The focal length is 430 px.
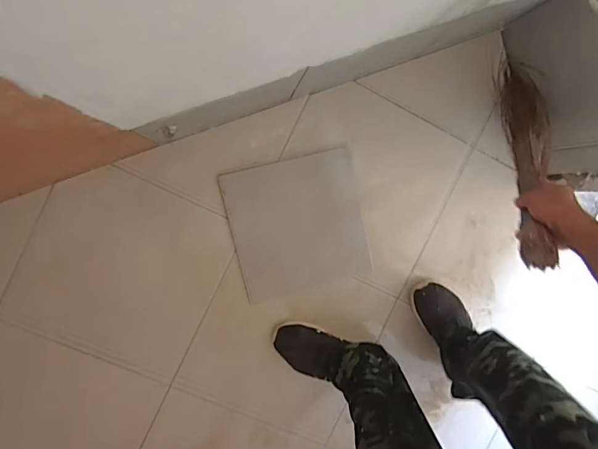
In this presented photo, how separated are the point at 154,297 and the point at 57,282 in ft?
0.77

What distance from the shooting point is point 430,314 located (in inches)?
42.09

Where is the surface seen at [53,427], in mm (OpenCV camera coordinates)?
(-615, 508, 1070)

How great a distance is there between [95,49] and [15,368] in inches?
38.48

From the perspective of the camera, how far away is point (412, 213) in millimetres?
1102

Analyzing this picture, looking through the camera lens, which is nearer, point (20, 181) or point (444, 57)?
point (20, 181)

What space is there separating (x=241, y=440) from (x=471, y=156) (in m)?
0.94

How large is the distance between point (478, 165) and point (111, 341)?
1044mm

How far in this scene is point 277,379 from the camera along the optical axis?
3.591 ft

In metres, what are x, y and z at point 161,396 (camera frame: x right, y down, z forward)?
(-0.349, 0.436, 1.078)

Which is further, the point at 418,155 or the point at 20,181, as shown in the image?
the point at 418,155

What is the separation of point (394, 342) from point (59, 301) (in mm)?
868

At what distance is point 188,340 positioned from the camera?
107.8 centimetres

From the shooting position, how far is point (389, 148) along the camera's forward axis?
3.500ft

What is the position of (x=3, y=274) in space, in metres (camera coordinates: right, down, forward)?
(-0.704, 0.120, 1.015)

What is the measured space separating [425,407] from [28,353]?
1033mm

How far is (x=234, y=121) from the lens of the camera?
1.00m

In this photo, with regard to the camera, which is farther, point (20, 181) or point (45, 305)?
point (45, 305)

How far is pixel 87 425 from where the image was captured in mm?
1077

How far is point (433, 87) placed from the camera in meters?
1.06

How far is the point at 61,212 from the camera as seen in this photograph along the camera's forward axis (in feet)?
3.33
